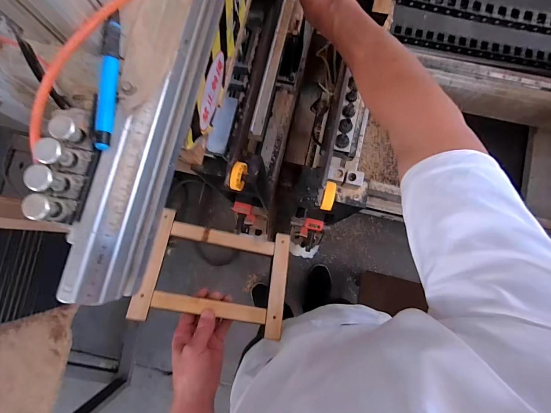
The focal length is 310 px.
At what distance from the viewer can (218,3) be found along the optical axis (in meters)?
0.362

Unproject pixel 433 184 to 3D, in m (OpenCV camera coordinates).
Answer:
(0.132, -0.018, 0.260)

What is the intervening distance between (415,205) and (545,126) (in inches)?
63.28

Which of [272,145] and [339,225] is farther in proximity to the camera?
[339,225]

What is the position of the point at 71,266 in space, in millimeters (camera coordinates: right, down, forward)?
(-165, 49, 253)

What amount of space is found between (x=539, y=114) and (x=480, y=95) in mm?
272

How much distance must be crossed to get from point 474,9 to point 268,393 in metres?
1.608

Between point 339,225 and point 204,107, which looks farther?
point 339,225

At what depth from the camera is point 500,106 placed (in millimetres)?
1397

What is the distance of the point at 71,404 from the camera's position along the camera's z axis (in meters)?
1.404

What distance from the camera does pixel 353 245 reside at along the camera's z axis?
151.1 centimetres

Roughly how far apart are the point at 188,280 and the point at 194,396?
1.174 metres

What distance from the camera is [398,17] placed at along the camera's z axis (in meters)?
1.739

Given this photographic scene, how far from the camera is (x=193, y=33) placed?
31.5 centimetres

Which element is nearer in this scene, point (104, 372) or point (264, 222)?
point (264, 222)

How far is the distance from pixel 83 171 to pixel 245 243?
1.095 feet

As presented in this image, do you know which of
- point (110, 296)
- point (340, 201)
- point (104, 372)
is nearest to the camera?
point (110, 296)

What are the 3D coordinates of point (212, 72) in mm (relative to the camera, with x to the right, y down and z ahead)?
(-78, -165, 385)

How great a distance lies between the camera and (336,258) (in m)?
1.507

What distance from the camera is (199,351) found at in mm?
454

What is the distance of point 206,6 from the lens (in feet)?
1.088

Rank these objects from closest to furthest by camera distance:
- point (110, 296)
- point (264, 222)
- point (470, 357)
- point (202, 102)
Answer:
point (470, 357) < point (110, 296) < point (202, 102) < point (264, 222)

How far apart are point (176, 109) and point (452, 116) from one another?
270mm
